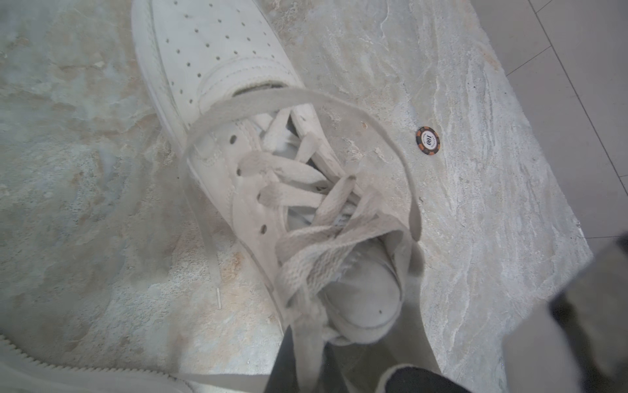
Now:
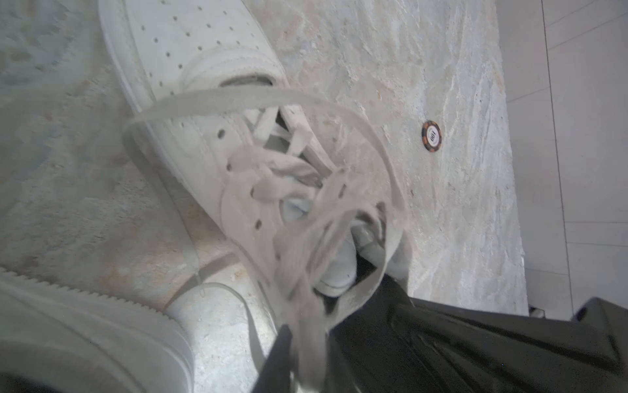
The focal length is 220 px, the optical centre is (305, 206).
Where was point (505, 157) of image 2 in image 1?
[522, 130]
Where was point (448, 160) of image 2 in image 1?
[453, 156]
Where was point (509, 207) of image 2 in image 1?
[543, 179]
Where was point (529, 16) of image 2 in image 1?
out of view
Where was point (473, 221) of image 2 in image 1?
[501, 206]
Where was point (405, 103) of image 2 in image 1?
[392, 120]
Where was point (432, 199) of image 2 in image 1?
[445, 199]
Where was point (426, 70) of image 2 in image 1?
[406, 84]
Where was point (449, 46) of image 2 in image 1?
[425, 52]
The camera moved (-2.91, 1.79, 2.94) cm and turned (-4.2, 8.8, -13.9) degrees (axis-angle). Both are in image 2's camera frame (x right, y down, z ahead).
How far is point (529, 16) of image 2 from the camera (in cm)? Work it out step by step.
In image 1: out of view, so can't triangulate
Depth by eye ~ 40.4 cm
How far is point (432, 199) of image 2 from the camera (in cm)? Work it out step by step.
In image 1: (445, 199)
Lens distortion: small
Corrected for the turn = (445, 199) rotated by (4.2, -8.8, 13.9) degrees = (401, 211)
Parallax in x = 401 - 432 = -31 px
Pixels from centre = 401 - 305 = 96 px
Depth = (focal length * move right - pixels from centre * move ahead) / parallax = (220 * (-2.91) - 96 * 2.94) / (-31) = (-640.2 - 282.24) / (-31) = -922.44 / (-31) = 29.8 cm
